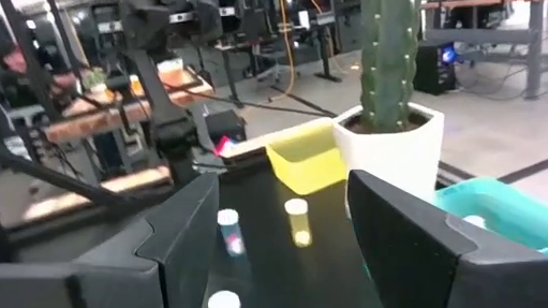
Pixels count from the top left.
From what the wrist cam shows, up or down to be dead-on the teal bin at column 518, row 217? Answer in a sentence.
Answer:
Aiming the end effector at the teal bin at column 518, row 217 requires, in the camera image, a move down.
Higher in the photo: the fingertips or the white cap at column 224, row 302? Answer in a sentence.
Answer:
The fingertips are higher in the photo.
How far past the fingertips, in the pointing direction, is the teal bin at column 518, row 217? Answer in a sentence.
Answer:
Moving straight along its axis, the tool tip reaches the level of the teal bin at column 518, row 217 after 22.9 cm.
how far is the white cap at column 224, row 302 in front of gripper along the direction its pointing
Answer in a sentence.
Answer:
The forward offset of the white cap at column 224, row 302 from the gripper's fingertips along the tool axis is 15.3 cm.
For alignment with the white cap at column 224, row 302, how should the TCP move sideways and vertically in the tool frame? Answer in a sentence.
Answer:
Getting the TCP in line with the white cap at column 224, row 302 takes 4.1 cm left and 21.0 cm down.
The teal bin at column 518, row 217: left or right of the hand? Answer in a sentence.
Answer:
To center on the teal bin at column 518, row 217, the arm must translate right.
